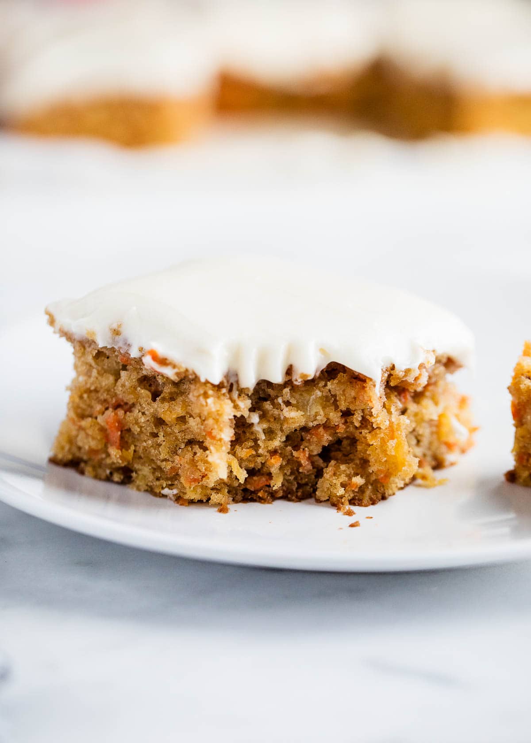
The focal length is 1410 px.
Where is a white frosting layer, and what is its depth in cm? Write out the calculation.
Pixel: (263, 322)
Opposite edges: (48, 307), (471, 334)
Apparent size = √((471 − 48)² + (334 − 307)²) = 424 px
True size ≈ 7.8 cm
Depth = focal length × true size / apparent size = 1410 × 7.8 / 424 = 25.9 cm
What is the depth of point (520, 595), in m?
0.233
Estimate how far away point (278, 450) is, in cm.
26.2
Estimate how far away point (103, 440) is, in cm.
26.9
